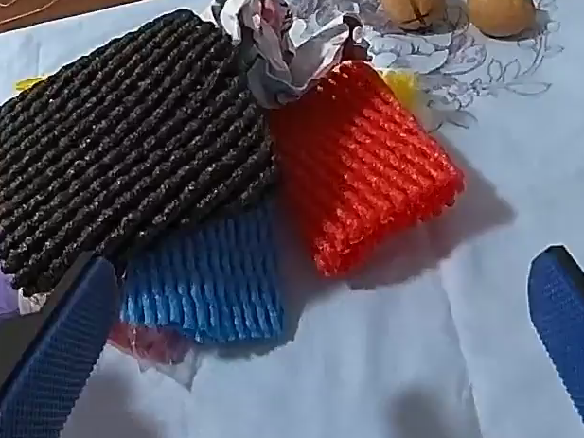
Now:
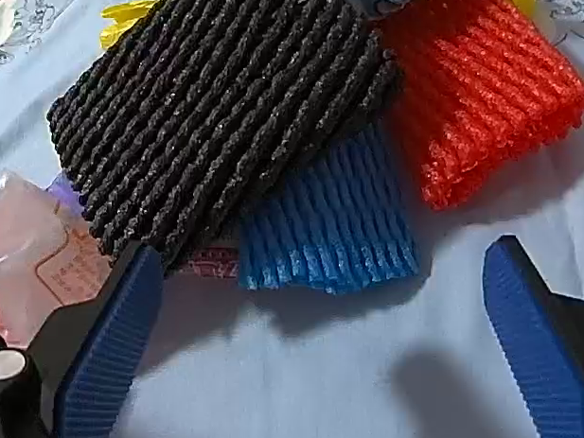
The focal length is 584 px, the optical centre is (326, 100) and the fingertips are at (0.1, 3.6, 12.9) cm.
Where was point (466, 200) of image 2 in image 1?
[353, 268]
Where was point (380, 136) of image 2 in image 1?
[268, 213]
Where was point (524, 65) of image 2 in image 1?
[404, 152]
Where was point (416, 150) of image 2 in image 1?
[309, 225]
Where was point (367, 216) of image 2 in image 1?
[242, 281]
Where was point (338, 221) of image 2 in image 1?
[215, 283]
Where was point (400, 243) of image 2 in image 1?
[269, 308]
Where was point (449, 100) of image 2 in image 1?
[338, 182]
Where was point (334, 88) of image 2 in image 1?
[231, 165]
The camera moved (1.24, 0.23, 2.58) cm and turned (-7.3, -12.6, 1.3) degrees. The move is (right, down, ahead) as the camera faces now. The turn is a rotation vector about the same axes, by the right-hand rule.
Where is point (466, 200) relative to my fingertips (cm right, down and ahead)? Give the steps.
Same point in image 1: (353, 268)
Lens distortion: too large to triangulate
Depth by eye ~ 17.1 cm
Right of the camera = (x - centre x) * depth / focal length = (466 - 326) * 17.1 / 584 = 4.1 cm
Down from the camera = (y - centre y) * depth / focal length = (200 - 100) * 17.1 / 584 = 2.9 cm
From the fingertips = (right, down, depth) - fingertips = (4.1, 2.9, 17.1) - (0.1, 3.6, 12.9) = (4.0, -0.7, 4.2) cm
Is that point where the fingertips would close? no
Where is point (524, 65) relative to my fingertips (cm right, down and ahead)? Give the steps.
Same point in image 1: (404, 152)
Lens distortion: too large to triangulate
Depth by eye ~ 17.2 cm
Right of the camera ~ 6.1 cm
Down from the camera ~ -1.1 cm
From the fingertips = (right, down, depth) - fingertips = (6.1, -1.1, 17.2) - (0.1, 3.6, 12.9) = (6.0, -4.7, 4.3) cm
Is that point where the fingertips would close? no
